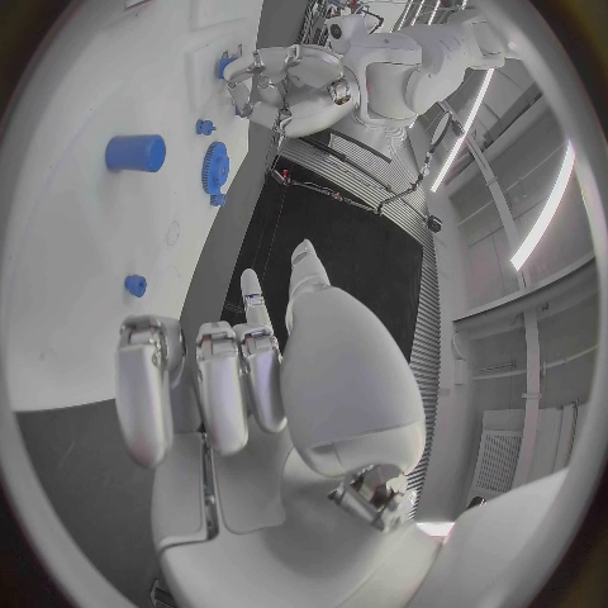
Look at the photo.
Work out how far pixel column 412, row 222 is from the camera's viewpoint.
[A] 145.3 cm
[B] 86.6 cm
A

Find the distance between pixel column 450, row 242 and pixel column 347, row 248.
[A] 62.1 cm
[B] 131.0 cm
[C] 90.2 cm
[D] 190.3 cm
D

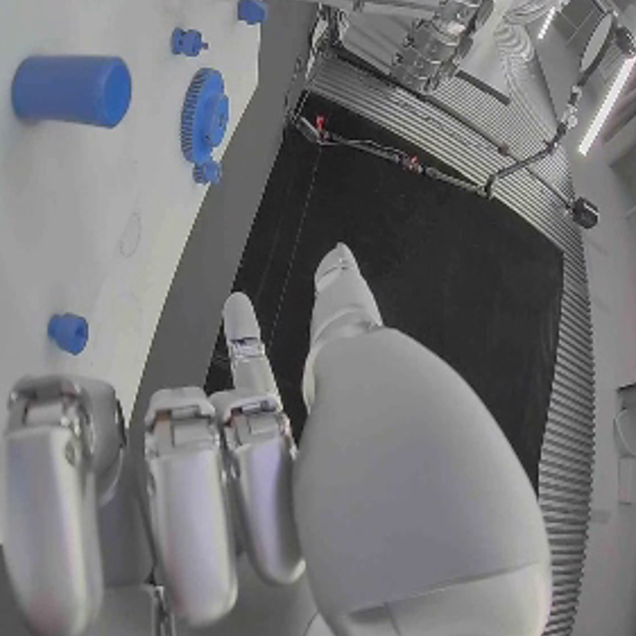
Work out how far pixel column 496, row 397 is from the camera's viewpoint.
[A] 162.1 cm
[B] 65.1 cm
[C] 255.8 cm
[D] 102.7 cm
D

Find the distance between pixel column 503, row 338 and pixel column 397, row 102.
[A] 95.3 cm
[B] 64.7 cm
A

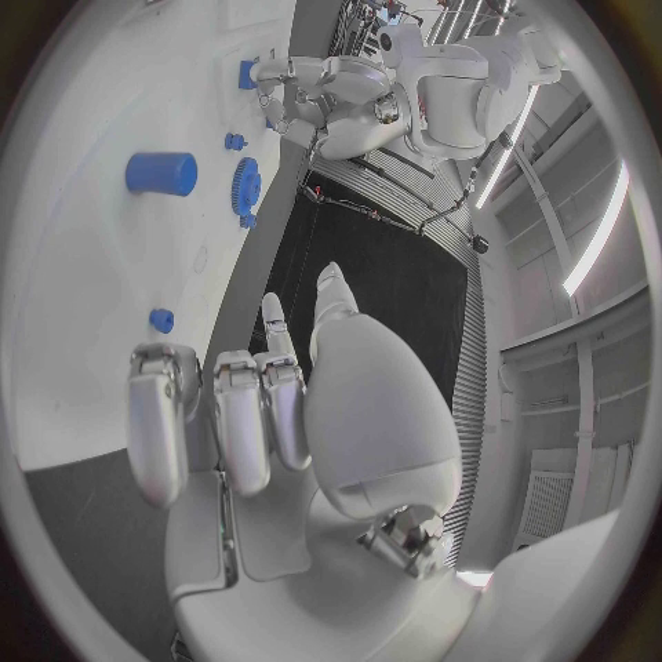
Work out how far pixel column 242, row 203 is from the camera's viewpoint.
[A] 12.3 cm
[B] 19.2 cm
B

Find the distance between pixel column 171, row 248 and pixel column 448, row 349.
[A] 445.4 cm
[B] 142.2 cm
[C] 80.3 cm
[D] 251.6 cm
B

